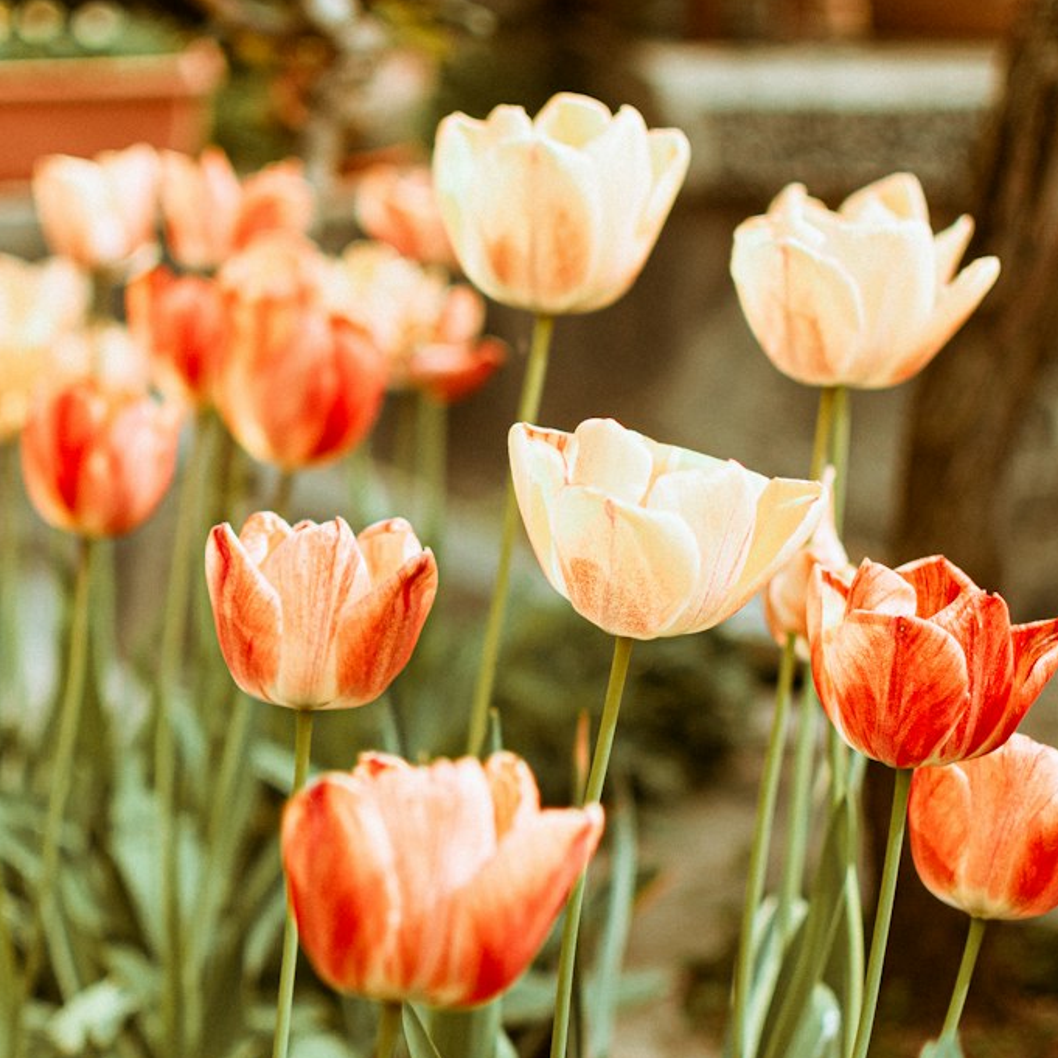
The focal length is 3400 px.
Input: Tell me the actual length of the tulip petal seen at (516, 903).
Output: 4.9 cm
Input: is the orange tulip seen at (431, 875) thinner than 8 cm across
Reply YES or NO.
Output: YES
